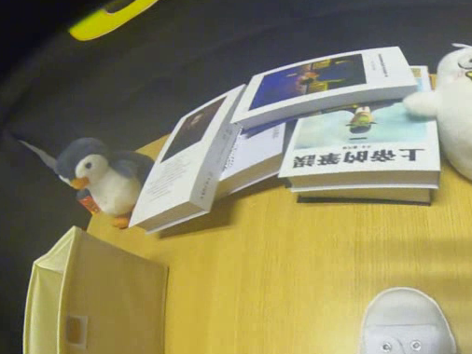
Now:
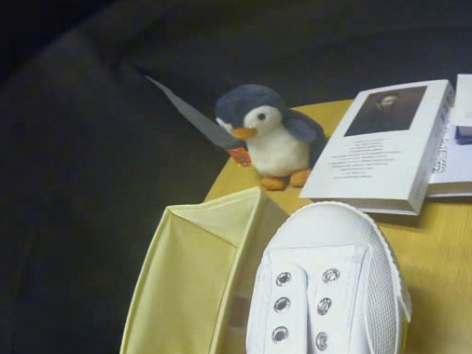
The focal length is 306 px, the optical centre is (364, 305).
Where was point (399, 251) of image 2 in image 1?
[215, 251]
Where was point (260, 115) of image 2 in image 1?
[87, 164]
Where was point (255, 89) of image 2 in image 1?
[81, 142]
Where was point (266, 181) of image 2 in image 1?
[115, 221]
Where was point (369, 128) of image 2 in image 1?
[178, 148]
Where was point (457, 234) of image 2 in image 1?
[260, 220]
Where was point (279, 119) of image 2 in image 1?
[105, 163]
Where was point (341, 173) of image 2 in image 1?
[153, 196]
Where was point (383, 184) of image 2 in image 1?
[177, 194]
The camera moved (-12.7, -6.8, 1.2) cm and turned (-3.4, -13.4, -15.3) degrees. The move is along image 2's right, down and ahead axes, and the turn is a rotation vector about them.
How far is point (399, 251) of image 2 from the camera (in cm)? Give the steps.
Same point in image 1: (215, 251)
Lens distortion: too large to triangulate
Depth ≈ 38.9 cm
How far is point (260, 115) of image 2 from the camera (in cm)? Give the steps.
Same point in image 1: (87, 164)
Lens distortion: too large to triangulate
Depth ≈ 31.7 cm
